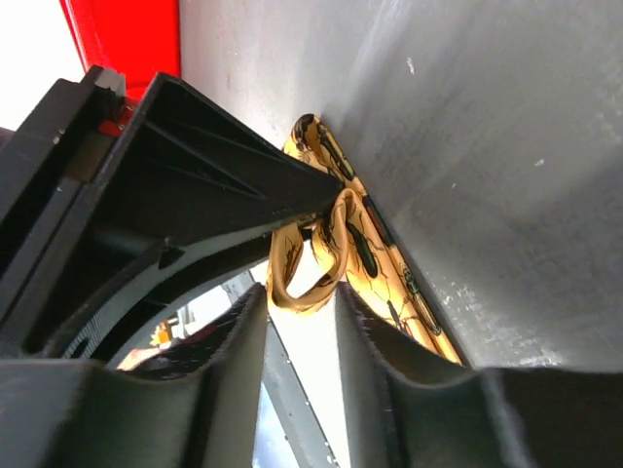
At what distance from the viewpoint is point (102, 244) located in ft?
0.336

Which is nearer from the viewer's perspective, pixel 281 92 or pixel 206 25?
pixel 281 92

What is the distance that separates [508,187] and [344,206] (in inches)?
2.64

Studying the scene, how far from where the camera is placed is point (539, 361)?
10.7 centimetres

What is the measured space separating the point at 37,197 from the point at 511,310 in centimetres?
13.7

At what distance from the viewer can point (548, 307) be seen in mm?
100

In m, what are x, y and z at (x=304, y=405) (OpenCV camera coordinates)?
(-0.006, 0.144, 0.327)

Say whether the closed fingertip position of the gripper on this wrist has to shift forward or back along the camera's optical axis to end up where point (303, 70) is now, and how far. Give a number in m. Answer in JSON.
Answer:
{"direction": "forward", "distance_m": 0.022}

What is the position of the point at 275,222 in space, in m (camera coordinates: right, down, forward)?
(-0.013, -0.005, 0.139)

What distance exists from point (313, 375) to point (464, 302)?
0.185 m

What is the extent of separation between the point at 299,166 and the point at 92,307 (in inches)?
3.61

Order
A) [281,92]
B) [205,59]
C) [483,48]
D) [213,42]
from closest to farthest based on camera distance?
[483,48], [281,92], [213,42], [205,59]

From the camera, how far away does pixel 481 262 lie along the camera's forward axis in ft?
0.377

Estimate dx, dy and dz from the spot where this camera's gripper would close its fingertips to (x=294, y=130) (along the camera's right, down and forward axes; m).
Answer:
(-0.004, -0.070, 0.028)

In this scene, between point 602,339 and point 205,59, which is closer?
point 602,339

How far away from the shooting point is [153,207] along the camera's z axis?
0.392 feet

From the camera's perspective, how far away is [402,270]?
0.478 ft

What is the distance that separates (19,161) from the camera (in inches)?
3.88

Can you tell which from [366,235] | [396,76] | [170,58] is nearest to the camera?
[396,76]

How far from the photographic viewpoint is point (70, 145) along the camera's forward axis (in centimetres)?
11.3

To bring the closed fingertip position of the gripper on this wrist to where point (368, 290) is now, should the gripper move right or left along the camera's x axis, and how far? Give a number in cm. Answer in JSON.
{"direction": "right", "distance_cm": 2.7}

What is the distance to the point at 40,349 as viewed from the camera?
0.082 metres

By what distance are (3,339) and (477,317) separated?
126 millimetres

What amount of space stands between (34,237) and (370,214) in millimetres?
110

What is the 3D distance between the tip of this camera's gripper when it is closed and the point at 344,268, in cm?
1.8

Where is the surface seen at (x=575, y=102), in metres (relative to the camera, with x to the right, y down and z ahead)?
(0.056, -0.028, 0.080)

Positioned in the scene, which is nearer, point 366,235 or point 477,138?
point 477,138
